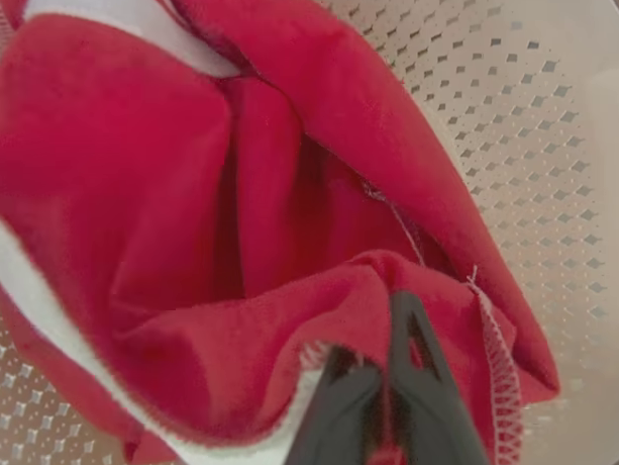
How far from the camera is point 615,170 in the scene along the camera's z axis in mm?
209

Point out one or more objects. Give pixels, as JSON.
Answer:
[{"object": "clothes", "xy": [143, 207]}]

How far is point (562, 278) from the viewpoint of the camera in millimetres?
235

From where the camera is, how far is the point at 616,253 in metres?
0.215

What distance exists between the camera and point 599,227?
0.220 m

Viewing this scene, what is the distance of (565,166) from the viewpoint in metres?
0.225

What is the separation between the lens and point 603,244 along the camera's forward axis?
0.219 m

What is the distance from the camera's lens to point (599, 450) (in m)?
0.204

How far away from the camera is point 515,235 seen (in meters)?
0.252
